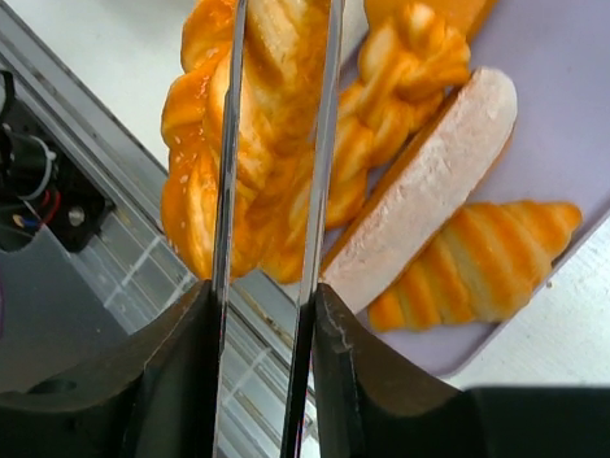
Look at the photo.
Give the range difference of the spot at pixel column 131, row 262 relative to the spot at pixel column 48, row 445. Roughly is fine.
around 44 cm

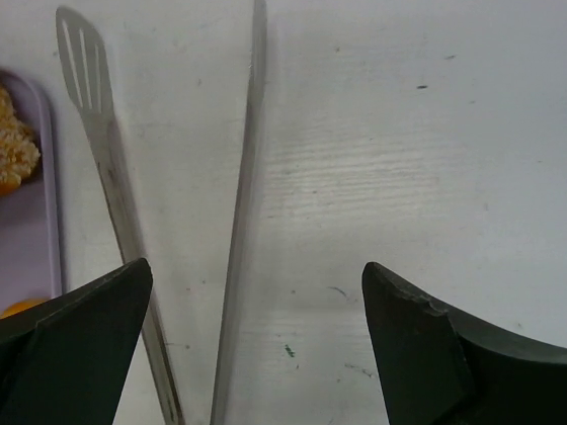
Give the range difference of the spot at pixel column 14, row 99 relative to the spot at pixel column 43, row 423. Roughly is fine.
around 17 cm

